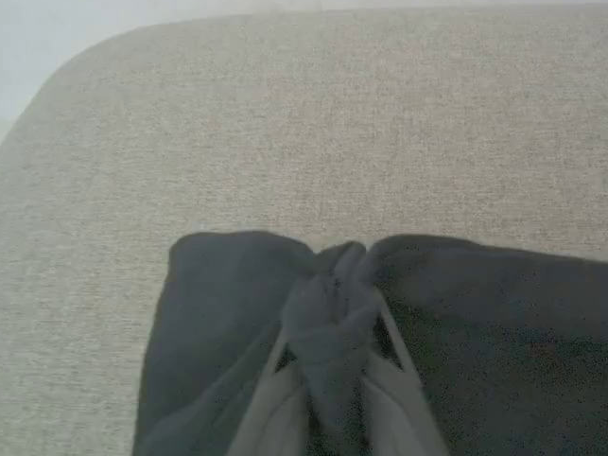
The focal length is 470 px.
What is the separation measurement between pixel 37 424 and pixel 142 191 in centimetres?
11.8

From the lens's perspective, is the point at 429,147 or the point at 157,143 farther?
the point at 157,143

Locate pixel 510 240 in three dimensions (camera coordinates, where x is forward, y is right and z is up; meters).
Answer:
(0.188, 0.086, -0.006)

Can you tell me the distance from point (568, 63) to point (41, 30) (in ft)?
1.737

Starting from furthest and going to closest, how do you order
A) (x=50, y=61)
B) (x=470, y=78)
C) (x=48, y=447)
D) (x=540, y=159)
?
(x=50, y=61) > (x=470, y=78) > (x=540, y=159) > (x=48, y=447)

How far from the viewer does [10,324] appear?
0.747 feet

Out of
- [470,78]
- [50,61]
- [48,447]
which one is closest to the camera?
[48,447]

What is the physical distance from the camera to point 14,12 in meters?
0.516

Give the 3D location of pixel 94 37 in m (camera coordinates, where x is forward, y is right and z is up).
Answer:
(0.524, -0.224, 0.205)

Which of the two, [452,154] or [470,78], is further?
[470,78]

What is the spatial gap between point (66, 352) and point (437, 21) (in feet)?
0.949

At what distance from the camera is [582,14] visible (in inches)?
11.41

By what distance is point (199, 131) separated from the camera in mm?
281

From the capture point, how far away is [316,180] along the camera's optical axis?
0.772 ft

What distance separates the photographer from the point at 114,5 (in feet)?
1.601

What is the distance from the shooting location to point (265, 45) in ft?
1.079

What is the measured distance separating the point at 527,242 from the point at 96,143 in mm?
251

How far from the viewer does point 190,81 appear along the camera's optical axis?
1.046 feet

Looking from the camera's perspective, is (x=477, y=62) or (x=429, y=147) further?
(x=477, y=62)

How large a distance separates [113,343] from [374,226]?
0.121 meters

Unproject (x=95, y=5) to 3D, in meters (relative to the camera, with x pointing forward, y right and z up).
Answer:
(0.491, -0.210, 0.225)

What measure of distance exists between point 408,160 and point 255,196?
3.09 inches

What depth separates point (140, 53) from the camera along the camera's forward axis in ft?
1.144
